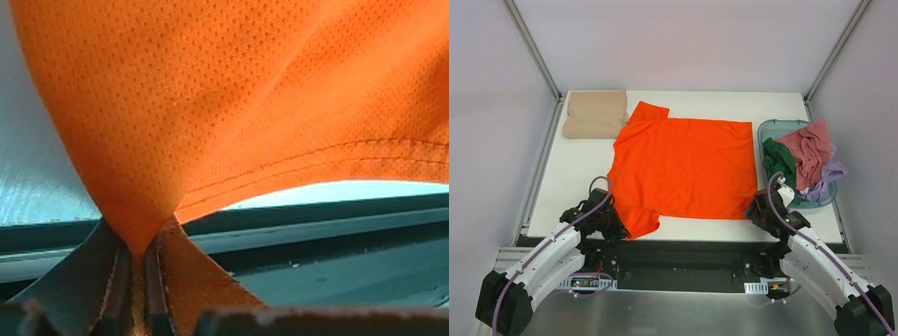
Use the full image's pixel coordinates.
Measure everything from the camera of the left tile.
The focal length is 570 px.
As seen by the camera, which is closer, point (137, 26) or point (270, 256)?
point (137, 26)

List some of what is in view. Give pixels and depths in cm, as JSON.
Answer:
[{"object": "orange cloth", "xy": [257, 42], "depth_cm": 12.8}]

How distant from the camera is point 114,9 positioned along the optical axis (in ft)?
0.351

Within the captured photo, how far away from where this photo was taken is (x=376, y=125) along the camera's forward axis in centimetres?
18.2

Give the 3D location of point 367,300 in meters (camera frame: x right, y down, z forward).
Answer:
(0.082, 0.077, 0.352)

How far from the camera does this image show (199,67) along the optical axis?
123mm

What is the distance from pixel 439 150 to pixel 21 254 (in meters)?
0.135

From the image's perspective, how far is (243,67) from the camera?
13.0cm

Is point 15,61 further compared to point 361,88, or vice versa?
point 361,88

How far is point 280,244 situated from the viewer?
236mm

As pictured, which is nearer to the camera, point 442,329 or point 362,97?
point 442,329

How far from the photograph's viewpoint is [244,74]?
13.1 cm

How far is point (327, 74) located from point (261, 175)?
0.109 feet

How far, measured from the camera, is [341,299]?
316 mm

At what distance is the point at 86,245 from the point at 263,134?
6.8 cm

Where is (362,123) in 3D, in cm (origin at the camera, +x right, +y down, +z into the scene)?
(4.1, -1.4, 17.8)

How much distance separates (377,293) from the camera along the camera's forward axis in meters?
0.354
